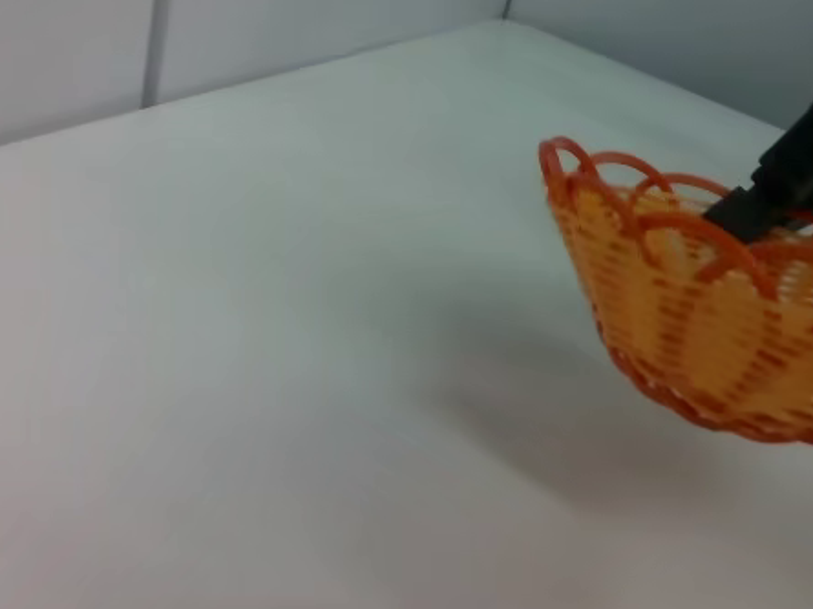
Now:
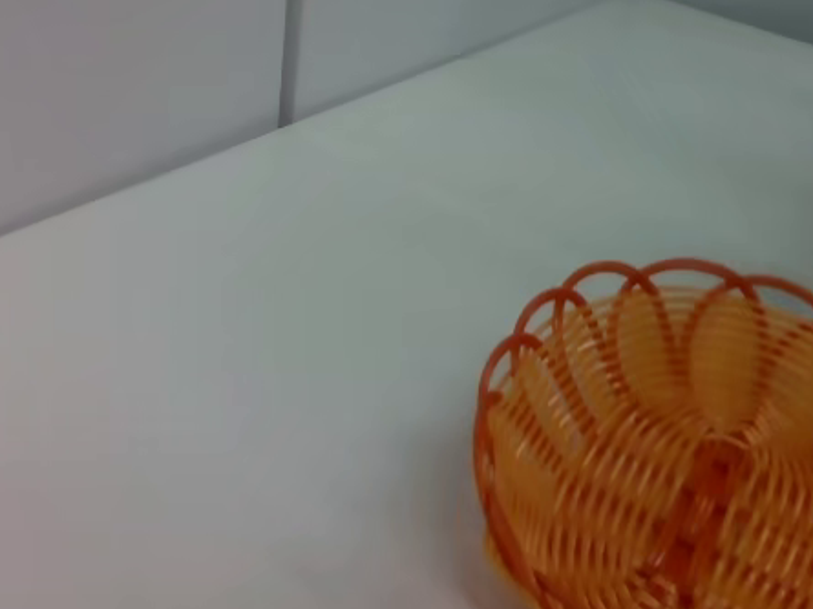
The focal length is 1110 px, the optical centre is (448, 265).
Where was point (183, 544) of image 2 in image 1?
[5, 489]
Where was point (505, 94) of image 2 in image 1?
[371, 98]
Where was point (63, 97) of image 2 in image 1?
out of view
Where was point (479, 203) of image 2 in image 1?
[336, 196]
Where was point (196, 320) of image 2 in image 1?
[38, 283]
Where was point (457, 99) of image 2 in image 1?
[324, 98]
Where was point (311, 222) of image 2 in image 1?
[166, 199]
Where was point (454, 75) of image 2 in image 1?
[323, 76]
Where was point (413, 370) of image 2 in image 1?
[255, 343]
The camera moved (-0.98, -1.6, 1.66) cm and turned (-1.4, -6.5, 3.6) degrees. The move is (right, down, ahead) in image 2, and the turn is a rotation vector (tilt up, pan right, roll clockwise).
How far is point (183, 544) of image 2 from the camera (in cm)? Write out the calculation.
In image 1: (5, 489)
Lens distortion: small
Corrected for the turn = (5, 489) rotated by (1.4, 6.5, -3.6) degrees = (160, 476)
Shift in y = 476 - 544 = -68 px
Pixels from centre = 476 - 265 = 211 px
Depth = (focal length * move down - pixels from centre * move ahead) / shift = (1110 * (-1.6) - 211 * 1.66) / (-68) = (-1776 - 350.26) / (-68) = -2126.26 / (-68) = 31.3 cm
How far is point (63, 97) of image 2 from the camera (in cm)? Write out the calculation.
In image 1: out of view, so can't triangulate
Estimated depth: about 42.7 cm
